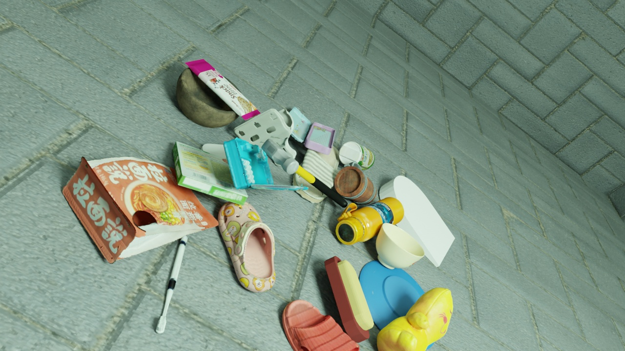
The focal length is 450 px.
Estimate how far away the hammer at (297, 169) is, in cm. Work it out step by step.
Opposite edges: (264, 143), (343, 207)
Physical size across the line of sight ≈ 22.3 cm
Size in the image = √((343 − 264)² + (207 − 143)²) = 102 px
Distance from the camera = focal length × physical size ÷ size in the image = 450 × 22.3 ÷ 102 = 98.4 cm
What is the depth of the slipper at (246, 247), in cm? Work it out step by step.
Opposite edges: (230, 202), (264, 291)
Physical size across the line of sight ≈ 17.9 cm
Size in the image = √((264 − 230)² + (291 − 202)²) = 95 px
Distance from the camera = focal length × physical size ÷ size in the image = 450 × 17.9 ÷ 95 = 84.8 cm
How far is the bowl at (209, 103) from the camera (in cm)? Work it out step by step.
Opposite edges: (179, 75), (230, 123)
Physical size across the line of sight ≈ 16.5 cm
Size in the image = √((230 − 179)² + (123 − 75)²) = 70 px
Distance from the camera = focal length × physical size ÷ size in the image = 450 × 16.5 ÷ 70 = 106.1 cm
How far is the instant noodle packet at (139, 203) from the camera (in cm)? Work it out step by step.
Opposite edges: (71, 208), (206, 208)
Physical size across the line of sight ≈ 23.4 cm
Size in the image = 206 − 71 = 135 px
Distance from the camera = focal length × physical size ÷ size in the image = 450 × 23.4 ÷ 135 = 78.0 cm
